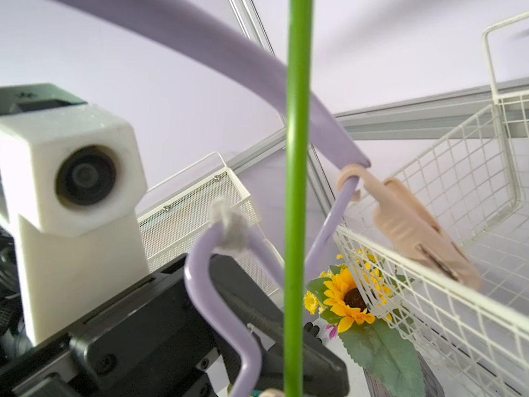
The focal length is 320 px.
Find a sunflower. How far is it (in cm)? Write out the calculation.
Pixel: (345, 302)
Endpoints: (331, 279), (355, 322)
Span in the image = sqrt((355 - 331)**2 + (322 - 279)**2) = 49 px
True span ~ 5.0 cm
Depth = focal length * true span / span in the image = 320 * 5.0 / 49 = 32.7 cm
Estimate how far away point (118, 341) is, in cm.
11.7
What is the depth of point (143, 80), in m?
0.569
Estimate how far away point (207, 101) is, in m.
0.610
